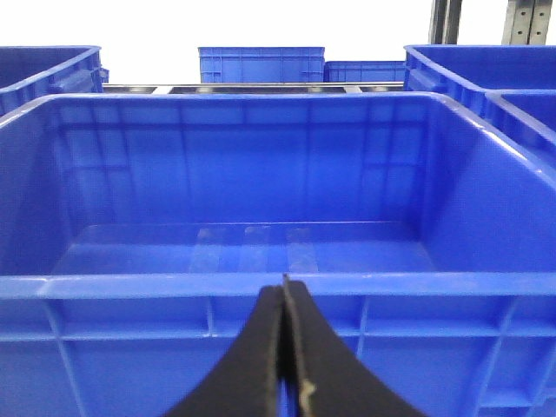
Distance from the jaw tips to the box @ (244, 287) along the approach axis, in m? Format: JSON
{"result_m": 0.060}

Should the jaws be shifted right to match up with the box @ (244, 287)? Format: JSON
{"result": false}

